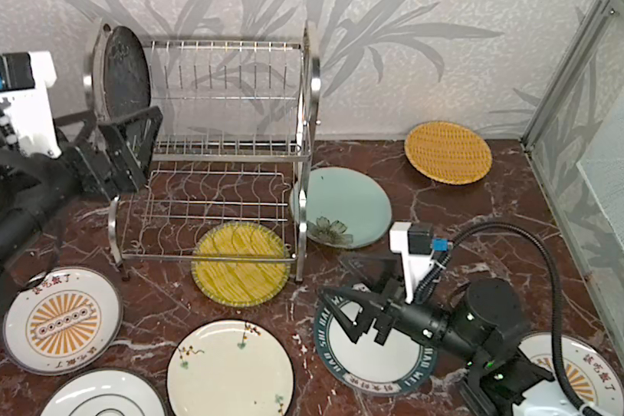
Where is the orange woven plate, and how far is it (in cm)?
(451, 155), 121.5 cm
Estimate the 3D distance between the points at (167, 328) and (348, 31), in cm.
64.8
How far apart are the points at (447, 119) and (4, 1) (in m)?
0.945
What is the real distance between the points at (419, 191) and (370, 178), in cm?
10.8
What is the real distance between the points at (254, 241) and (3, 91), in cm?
66.1
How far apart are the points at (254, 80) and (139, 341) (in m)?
0.557
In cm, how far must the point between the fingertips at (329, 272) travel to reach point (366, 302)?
9.5
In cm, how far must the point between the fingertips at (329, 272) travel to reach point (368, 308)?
9.8
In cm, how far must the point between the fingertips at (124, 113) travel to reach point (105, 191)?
11.1
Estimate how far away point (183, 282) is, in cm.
102.5
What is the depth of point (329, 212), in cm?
111.6
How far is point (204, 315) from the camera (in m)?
0.982
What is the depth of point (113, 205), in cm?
94.8
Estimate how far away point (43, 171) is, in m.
0.487
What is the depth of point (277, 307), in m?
0.991
